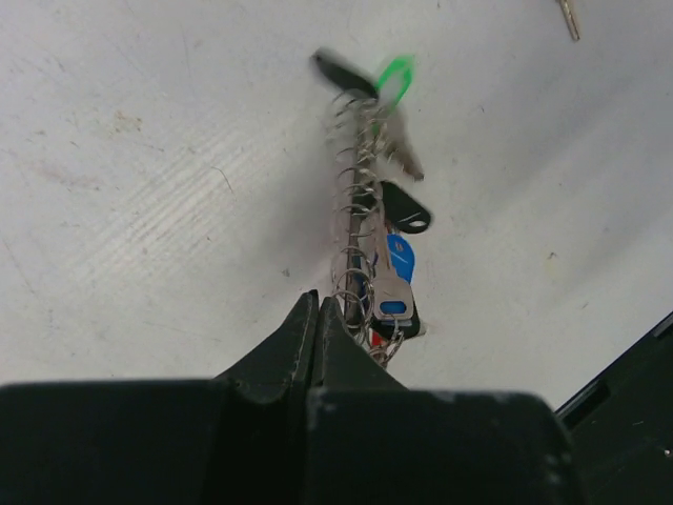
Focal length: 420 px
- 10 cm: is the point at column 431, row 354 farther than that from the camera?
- yep
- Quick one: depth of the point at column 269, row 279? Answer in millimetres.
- Maybe 265 mm.
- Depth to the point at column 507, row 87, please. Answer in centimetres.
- It's about 26.8 cm away.
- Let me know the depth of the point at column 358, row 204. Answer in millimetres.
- About 206 mm.
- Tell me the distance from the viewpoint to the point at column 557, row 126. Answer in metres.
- It's about 0.279 m away.
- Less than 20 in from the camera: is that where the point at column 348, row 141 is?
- yep
